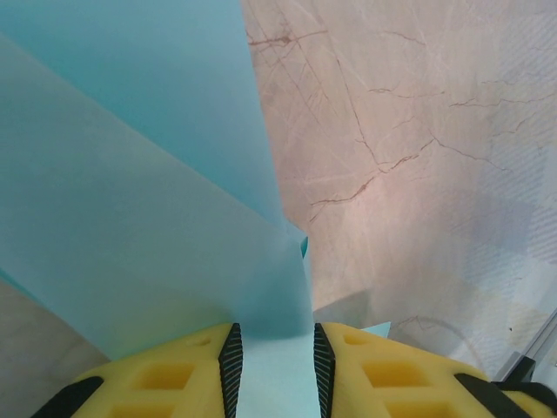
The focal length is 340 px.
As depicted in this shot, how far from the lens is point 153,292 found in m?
0.075

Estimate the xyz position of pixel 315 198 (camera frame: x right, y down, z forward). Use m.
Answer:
(0.012, -0.003, 0.101)

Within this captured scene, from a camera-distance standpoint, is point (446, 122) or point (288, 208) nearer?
point (288, 208)

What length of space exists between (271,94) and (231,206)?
0.094 ft

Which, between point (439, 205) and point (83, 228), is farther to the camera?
point (439, 205)

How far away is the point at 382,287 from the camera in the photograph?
13.9 cm

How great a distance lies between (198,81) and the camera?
0.231ft

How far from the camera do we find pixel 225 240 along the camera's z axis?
0.277ft

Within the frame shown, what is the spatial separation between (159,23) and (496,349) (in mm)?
342

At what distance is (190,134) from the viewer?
7.2 cm

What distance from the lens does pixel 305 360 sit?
11.7cm

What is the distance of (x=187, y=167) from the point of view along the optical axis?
0.073 meters

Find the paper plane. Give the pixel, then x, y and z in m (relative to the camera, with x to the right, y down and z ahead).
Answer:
(157, 218), at (-0.025, 0.002, 0.072)

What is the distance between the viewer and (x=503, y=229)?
219 millimetres

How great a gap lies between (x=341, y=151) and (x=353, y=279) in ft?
0.159

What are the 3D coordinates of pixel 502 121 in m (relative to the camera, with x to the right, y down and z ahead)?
(0.118, -0.046, 0.175)

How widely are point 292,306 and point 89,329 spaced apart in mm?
57

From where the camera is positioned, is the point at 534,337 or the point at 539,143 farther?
the point at 534,337
